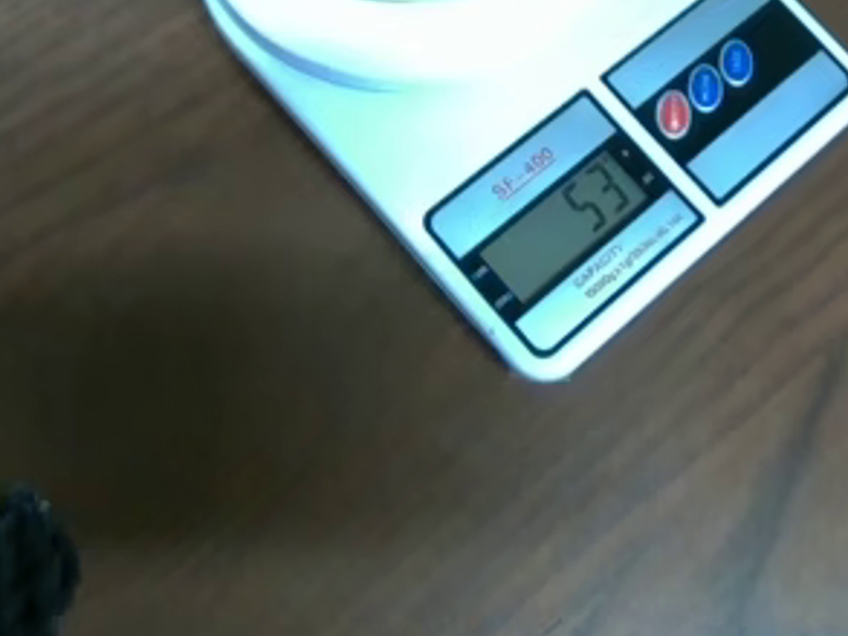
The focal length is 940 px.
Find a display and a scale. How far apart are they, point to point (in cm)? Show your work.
Display: pixel (594, 200), depth ≈ 28.2 cm
Scale: pixel (568, 114), depth ≈ 28.9 cm
Difference across the image ≈ 2.8 cm
Depth difference = 28.9 - 28.2 = 0.7 cm
Total distance = sqrt(difference across the image^2 + depth difference^2) = sqrt(2.8^2 + 0.7^2) = 2.9 cm
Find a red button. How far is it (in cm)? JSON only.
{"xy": [672, 105], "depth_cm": 29.4}
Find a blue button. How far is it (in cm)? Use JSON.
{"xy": [736, 56], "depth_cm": 30.1}
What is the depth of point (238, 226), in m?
0.29
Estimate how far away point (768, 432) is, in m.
0.28
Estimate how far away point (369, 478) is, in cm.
26.5
